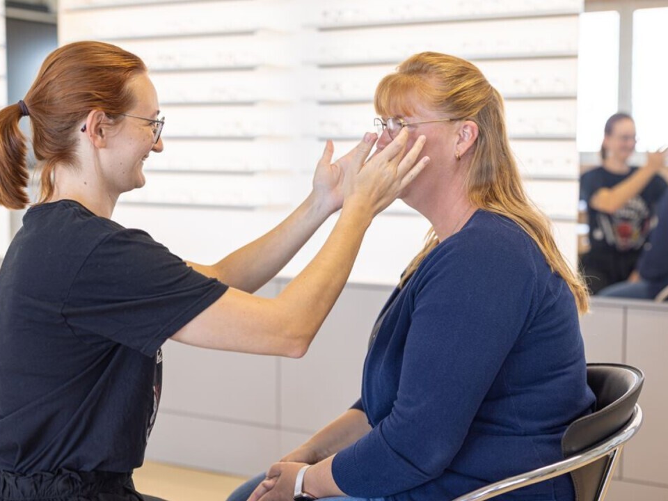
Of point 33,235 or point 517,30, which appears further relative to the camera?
point 517,30

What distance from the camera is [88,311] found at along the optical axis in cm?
165

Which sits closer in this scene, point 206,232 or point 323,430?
point 323,430

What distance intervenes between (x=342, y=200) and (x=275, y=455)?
2057 mm

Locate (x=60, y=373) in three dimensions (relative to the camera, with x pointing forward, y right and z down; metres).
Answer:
(1.71, -0.52, 0.23)

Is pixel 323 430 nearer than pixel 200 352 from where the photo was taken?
Yes

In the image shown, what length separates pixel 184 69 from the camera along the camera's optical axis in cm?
412

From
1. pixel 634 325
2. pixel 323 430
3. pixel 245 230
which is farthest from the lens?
pixel 245 230

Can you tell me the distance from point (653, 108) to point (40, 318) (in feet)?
15.3

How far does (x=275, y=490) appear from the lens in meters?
1.92

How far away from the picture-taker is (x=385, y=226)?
3.82 meters

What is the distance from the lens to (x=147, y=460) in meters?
4.30

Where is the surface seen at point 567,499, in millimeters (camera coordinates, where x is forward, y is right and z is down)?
(1744, 437, 468)

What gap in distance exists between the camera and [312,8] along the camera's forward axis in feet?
12.7

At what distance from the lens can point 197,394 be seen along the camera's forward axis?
13.6 feet

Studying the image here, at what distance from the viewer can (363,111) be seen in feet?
12.5

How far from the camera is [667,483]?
3.38 meters

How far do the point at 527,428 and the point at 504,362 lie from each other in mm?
135

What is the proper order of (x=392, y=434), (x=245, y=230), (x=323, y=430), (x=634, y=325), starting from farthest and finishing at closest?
(x=245, y=230)
(x=634, y=325)
(x=323, y=430)
(x=392, y=434)

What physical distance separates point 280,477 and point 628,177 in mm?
4068

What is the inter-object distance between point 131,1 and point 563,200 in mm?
2153

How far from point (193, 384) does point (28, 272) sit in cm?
255

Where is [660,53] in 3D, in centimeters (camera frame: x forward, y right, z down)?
(564, 197, -119)
